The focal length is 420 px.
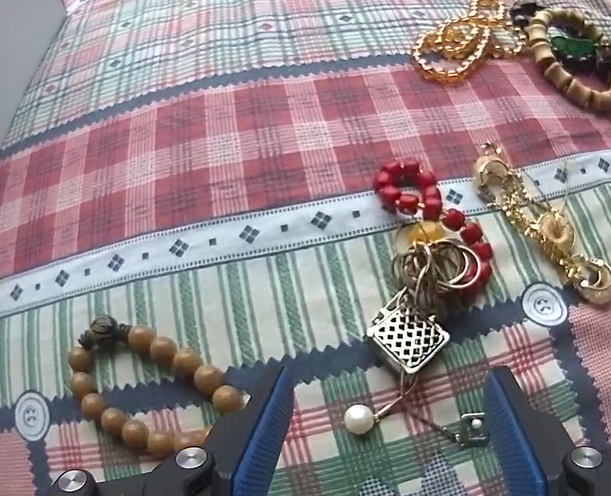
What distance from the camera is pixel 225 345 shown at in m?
0.169

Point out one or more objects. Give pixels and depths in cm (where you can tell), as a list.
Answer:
- plaid cloth (252,101): 22.4 cm
- silver lattice cube pendant (410,345): 15.5 cm
- small silver charm (472,431): 14.7 cm
- red bead bracelet (431,209)
- brown bead bracelet (187,362)
- pearl (357,420): 14.8 cm

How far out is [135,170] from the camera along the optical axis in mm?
209

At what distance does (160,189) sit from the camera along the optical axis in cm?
20.2

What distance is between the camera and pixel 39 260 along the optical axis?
0.625 ft

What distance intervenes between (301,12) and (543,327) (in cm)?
24.6

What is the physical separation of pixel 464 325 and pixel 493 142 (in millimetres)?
106

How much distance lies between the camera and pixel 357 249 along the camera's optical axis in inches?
7.21

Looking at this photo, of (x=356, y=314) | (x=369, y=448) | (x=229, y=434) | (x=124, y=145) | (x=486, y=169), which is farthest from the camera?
(x=124, y=145)

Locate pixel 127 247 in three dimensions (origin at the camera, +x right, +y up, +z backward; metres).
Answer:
(-0.085, 0.001, -0.189)

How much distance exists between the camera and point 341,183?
19.8cm

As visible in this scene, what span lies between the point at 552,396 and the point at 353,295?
3.76 inches

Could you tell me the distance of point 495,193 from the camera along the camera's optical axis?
0.633 ft

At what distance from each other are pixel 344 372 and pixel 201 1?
277 mm

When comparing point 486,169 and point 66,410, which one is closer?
point 66,410

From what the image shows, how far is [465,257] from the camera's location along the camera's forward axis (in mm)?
167

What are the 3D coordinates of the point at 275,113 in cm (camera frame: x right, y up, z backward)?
(-1.8, 7.1, -21.9)

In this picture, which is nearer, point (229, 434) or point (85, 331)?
point (229, 434)
